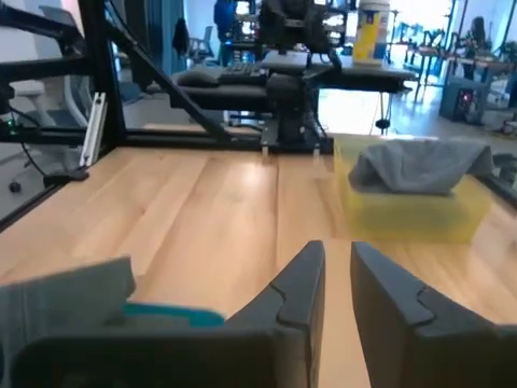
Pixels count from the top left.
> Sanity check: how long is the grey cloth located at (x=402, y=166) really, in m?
around 0.183 m
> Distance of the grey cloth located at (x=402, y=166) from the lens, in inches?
around 18.5 in
